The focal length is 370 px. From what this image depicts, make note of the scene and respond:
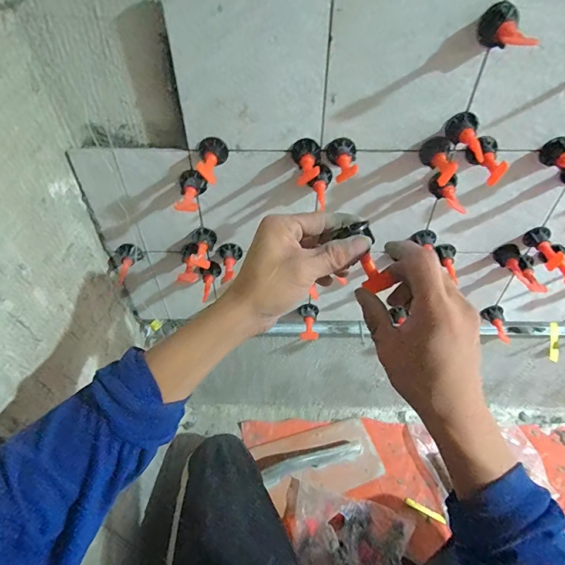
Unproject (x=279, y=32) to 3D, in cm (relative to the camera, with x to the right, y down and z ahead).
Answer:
(-0.2, -22.8, 34.0)

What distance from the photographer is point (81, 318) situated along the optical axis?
0.462 meters

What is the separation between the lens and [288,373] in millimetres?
799

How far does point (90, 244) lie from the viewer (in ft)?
1.581

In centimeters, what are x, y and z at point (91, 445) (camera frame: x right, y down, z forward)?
(-13.9, 11.9, 27.3)

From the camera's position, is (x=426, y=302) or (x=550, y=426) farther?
(x=550, y=426)

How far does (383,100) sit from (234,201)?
204 millimetres

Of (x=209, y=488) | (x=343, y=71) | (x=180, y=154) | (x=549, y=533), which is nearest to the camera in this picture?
(x=549, y=533)

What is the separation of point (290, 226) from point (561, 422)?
3.084ft

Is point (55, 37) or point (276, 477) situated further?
point (276, 477)

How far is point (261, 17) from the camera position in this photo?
33.0 cm

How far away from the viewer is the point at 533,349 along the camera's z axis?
2.393 feet

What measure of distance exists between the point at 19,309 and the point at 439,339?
0.367m

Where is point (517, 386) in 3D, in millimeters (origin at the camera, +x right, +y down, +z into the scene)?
(511, 227, 815)

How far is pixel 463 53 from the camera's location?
0.352 metres

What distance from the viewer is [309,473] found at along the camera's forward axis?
80.3cm

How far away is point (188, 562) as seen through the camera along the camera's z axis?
1.798 ft

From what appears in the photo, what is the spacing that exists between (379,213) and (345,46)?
0.198 meters

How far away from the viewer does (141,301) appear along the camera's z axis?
0.601 m

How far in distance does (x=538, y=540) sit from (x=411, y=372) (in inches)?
4.84

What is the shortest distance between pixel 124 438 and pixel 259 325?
0.132 m

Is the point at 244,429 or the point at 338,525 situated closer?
the point at 338,525

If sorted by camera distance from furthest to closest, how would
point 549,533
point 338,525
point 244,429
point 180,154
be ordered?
point 244,429
point 338,525
point 180,154
point 549,533
